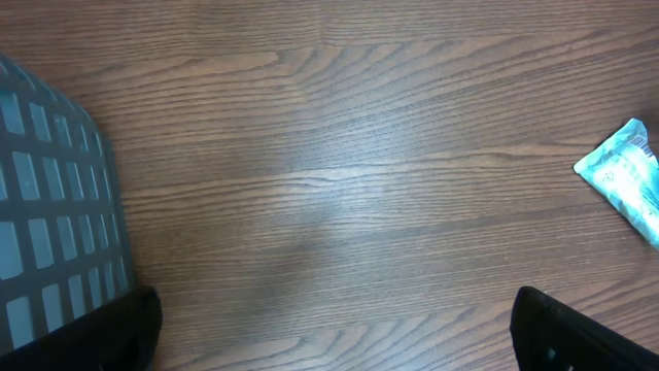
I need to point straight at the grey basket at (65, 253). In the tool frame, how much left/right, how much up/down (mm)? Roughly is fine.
left: 158 and down: 51
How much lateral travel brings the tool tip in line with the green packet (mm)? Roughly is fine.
right: 318
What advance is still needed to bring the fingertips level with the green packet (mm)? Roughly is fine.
265
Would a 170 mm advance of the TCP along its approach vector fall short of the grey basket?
No.
